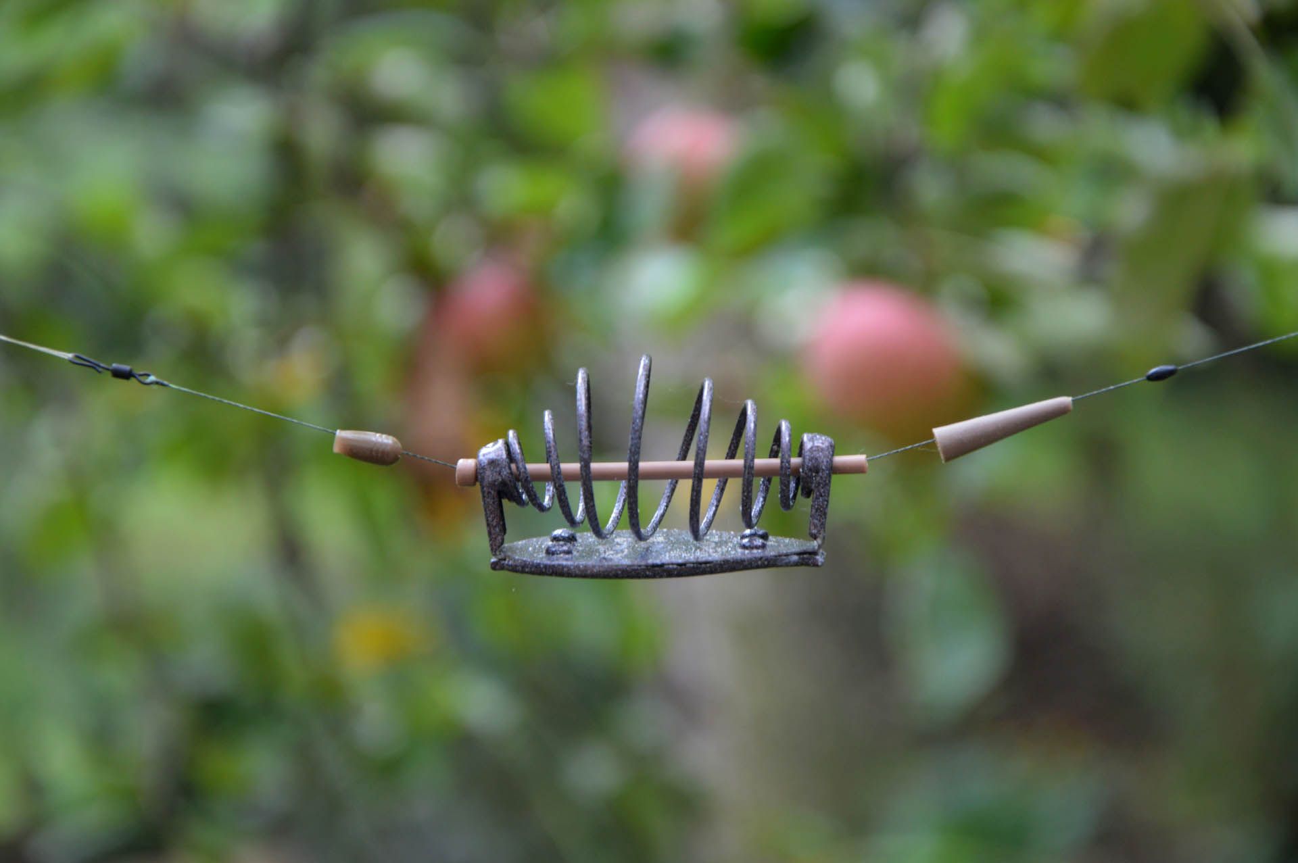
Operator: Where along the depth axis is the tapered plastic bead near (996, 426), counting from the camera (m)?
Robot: 0.304 metres
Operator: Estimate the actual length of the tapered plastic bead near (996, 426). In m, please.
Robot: 0.023 metres
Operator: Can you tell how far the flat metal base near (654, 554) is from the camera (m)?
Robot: 0.299 metres
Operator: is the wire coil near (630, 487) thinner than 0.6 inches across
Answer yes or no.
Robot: no
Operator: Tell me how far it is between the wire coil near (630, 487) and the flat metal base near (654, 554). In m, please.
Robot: 0.012 metres
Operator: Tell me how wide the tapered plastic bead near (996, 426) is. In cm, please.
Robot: 0.4 centimetres
